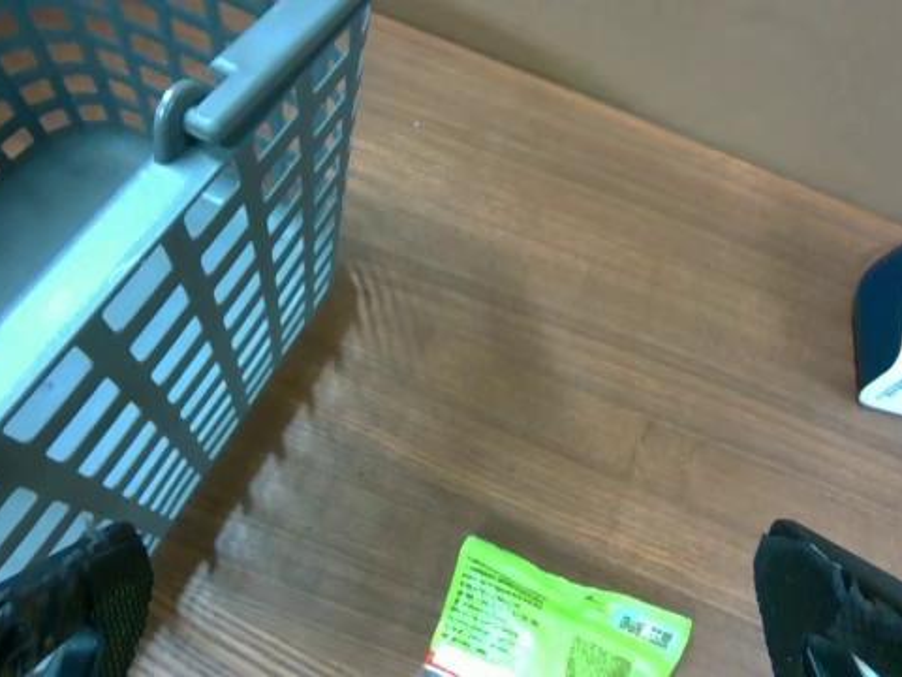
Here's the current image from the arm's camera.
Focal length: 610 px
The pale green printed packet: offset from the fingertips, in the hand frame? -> 4.1 centimeters to the right, 22.4 centimeters down and 16.6 centimeters forward, gripper frame.
